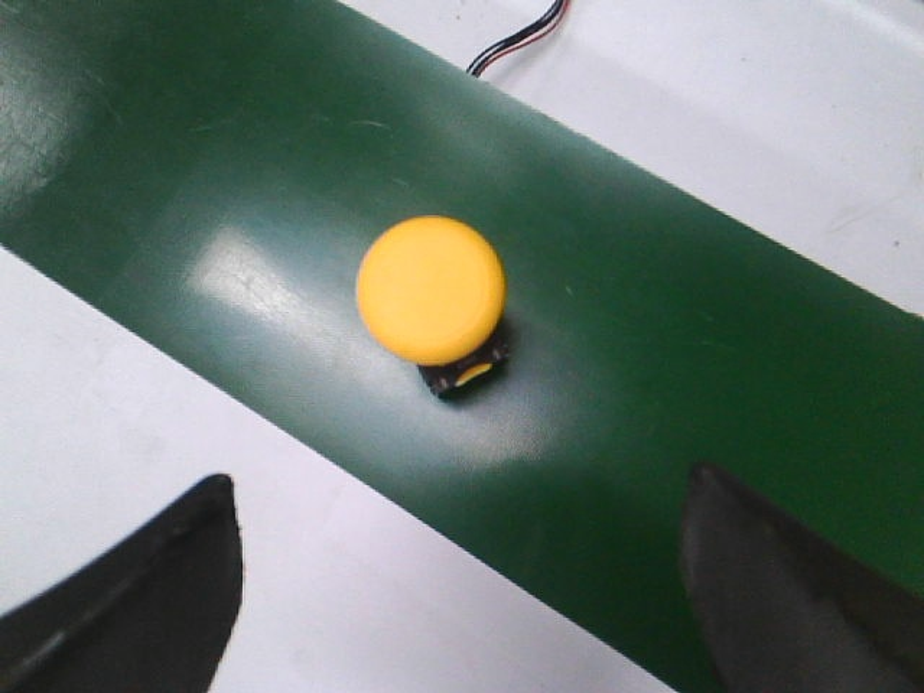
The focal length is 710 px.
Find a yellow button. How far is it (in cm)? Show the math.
Location: (430, 288)
Edge pixels: (380, 239), (482, 341)
Apparent size = sqrt((482 - 380)**2 + (341 - 239)**2) = 144 px
Real size ~ 3.6 cm
Distance = focal length * real size / apparent size = 710 * 3.6 / 144 = 17.8 cm
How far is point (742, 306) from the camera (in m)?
0.247
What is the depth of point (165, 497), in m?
0.312
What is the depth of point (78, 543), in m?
0.309
